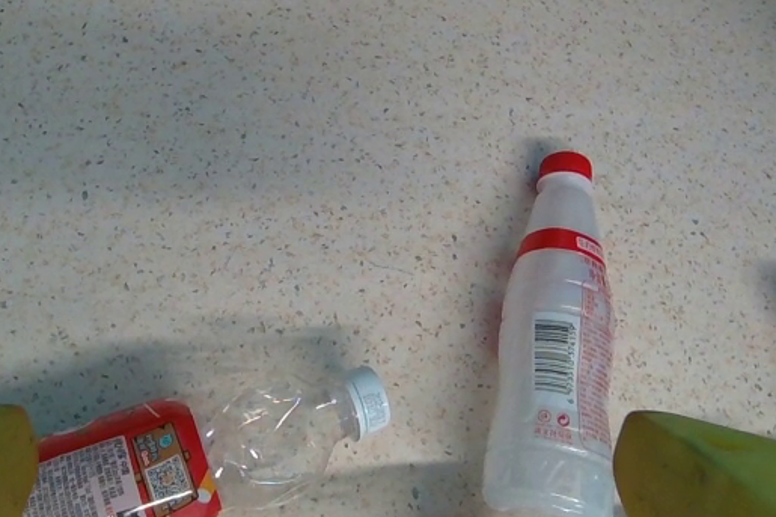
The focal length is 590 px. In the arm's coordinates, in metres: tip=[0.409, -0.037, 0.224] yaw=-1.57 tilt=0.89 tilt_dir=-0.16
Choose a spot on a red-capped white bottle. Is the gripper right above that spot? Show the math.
Red-capped white bottle: pixel (547, 458)
Where the gripper would land: (241, 463)
Gap right in the picture ≈ 0.127 m
Gap up in the picture ≈ 0.001 m
Picture right, in the arm's axes = (cos(yaw), sin(yaw)) = (cos(-1.57), sin(-1.57)) = (0.001, -1.000)
Picture up, in the arm's axes = (-sin(yaw), cos(yaw)) = (1.000, 0.001)
Move = gap right × picture right + gap up × picture up = 0.127 × (0.001, -1.000) + 0.001 × (1.000, 0.001) = (0.001, -0.127) m
Goal = tip + move = (0.409, -0.037) + (0.001, -0.127) = (0.410, -0.164) m
Length of the move = √(0.001² + (-0.127)²) = 0.127 m
Lined up (within 0.02 m)? 0.127 ≥ 0.02, so no
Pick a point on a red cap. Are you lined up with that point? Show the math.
Red cap: pixel (564, 162)
Where the gripper would land: (241, 463)
Gap right in the picture ≈ 0.179 m
Gap up in the picture ≈ 0.167 m
Picture right, in the arm's axes = (cos(yaw), sin(yaw)) = (cos(-1.57), sin(-1.57)) = (0.001, -1.000)
Picture up, in the arm's axes = (-sin(yaw), cos(yaw)) = (1.000, 0.001)
Move = gap right × picture right + gap up × picture up = 0.179 × (0.001, -1.000) + 0.167 × (1.000, 0.001) = (0.167, -0.179) m
Goal = tip + move = (0.409, -0.037) + (0.167, -0.179) = (0.576, -0.216) m
Length of the move = √(0.167² + (-0.179)²) = 0.245 m
Lined up (within 0.02 m)? 0.245 ≥ 0.02, so no
